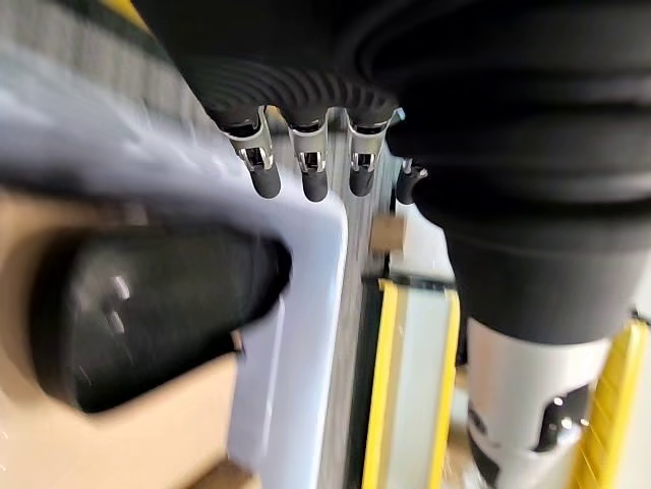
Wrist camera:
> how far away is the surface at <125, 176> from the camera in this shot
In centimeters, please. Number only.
20
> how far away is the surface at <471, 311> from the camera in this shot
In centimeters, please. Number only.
7
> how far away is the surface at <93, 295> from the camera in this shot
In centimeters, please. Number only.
18
